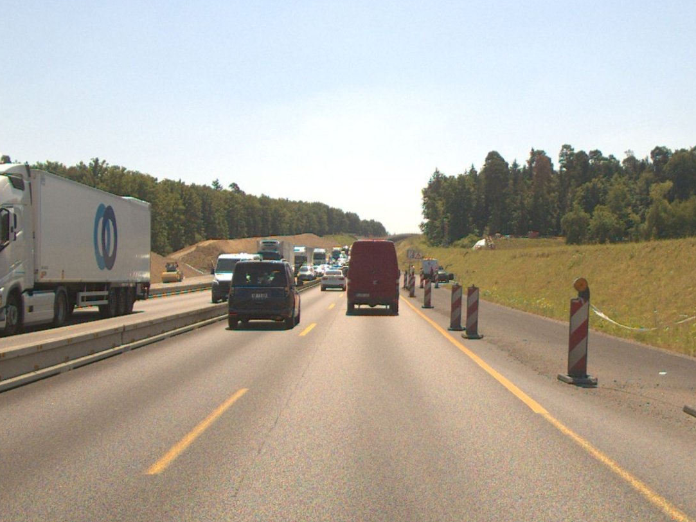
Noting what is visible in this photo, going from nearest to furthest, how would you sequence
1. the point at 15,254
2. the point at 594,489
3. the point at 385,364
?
the point at 594,489, the point at 385,364, the point at 15,254

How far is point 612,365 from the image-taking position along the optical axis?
18.1 metres

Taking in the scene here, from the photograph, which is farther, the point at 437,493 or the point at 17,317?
the point at 17,317

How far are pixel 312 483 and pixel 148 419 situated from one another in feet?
12.2

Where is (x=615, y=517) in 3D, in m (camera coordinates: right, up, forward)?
(1.71, -1.56, 6.56)

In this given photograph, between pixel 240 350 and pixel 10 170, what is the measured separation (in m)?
8.91

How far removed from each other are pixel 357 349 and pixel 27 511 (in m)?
14.7

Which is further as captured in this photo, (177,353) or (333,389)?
(177,353)

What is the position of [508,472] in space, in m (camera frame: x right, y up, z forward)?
(1.25, -1.57, 8.03)

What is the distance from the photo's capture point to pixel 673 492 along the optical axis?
24.1ft

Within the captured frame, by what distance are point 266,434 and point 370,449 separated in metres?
1.38

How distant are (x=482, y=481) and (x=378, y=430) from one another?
284 cm

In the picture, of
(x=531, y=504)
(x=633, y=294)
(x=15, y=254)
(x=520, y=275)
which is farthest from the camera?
(x=520, y=275)

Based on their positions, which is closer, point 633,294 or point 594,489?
point 594,489

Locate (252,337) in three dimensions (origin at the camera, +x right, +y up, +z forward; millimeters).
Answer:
(-2307, -1748, 25087)

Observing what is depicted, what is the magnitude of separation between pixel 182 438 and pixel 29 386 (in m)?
5.23

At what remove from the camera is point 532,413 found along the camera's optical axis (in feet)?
38.0

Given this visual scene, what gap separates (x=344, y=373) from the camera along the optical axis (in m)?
16.2

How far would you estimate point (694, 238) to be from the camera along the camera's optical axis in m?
43.6

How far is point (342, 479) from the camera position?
7886 mm

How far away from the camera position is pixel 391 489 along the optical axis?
24.4ft

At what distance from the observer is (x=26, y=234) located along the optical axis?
25817 mm

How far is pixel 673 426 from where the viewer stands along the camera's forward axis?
10663 mm
